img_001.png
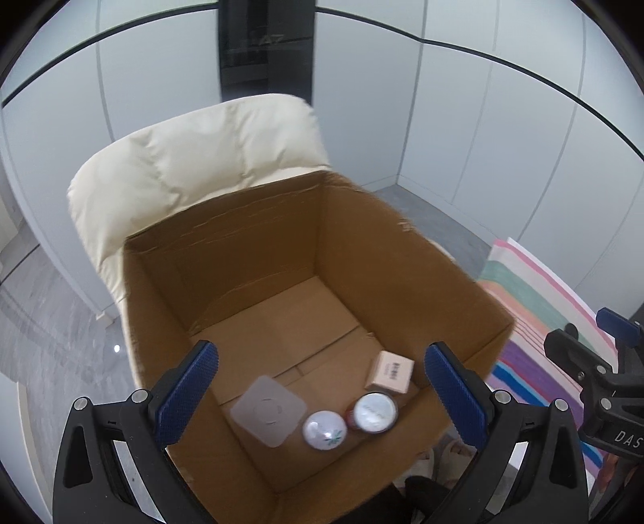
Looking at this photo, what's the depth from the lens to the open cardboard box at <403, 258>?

27.2 cm

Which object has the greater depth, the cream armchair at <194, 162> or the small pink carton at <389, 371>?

the cream armchair

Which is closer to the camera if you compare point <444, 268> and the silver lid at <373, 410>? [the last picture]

point <444, 268>

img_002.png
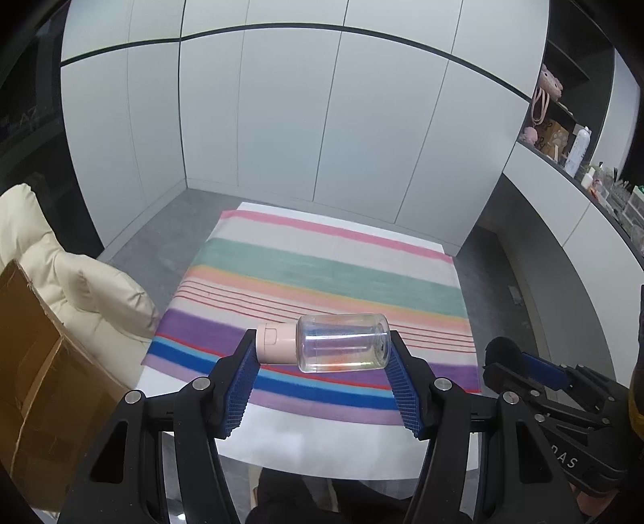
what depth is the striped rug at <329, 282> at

46.5 cm

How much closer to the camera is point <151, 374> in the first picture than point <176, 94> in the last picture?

82.7 cm

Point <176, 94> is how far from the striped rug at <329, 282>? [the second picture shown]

143.2 cm

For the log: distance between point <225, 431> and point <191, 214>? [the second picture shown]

145.7 cm

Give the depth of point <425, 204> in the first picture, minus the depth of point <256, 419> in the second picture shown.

117.0 cm

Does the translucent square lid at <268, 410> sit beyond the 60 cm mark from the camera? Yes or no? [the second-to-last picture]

no

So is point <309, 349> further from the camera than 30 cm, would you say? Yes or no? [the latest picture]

no

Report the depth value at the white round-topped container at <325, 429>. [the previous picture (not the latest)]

27.6 cm

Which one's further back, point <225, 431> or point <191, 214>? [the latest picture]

point <191, 214>

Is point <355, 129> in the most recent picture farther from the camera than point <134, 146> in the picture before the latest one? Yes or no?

yes

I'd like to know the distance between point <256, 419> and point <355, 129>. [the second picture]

115.0 cm

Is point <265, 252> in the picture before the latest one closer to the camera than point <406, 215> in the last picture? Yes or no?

yes

